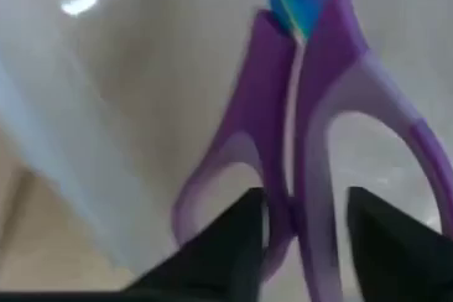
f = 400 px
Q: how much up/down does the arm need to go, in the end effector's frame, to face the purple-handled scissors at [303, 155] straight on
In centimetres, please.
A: up 1.7cm
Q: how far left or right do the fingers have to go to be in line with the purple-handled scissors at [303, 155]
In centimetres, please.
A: left 0.4cm
